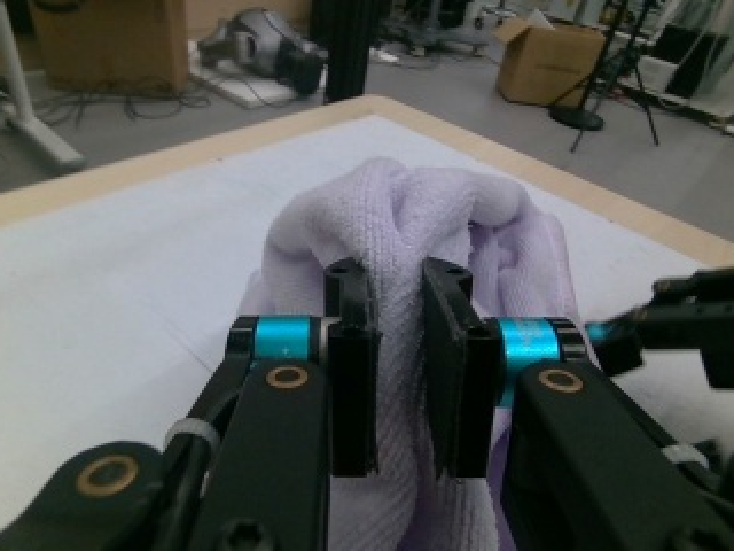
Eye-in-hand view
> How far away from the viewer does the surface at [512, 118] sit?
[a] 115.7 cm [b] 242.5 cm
[b]
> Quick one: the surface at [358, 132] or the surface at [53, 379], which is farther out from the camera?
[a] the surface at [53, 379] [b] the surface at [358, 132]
[b]
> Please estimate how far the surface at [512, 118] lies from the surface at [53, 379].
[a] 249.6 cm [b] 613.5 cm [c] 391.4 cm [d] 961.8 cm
[a]
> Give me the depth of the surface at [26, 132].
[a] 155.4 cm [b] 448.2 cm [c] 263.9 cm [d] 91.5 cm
[a]
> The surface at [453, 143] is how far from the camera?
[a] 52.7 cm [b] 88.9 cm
[a]
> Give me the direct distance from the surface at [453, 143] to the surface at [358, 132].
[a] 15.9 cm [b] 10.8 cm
[b]
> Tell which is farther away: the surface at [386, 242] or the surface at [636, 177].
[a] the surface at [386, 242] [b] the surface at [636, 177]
[b]
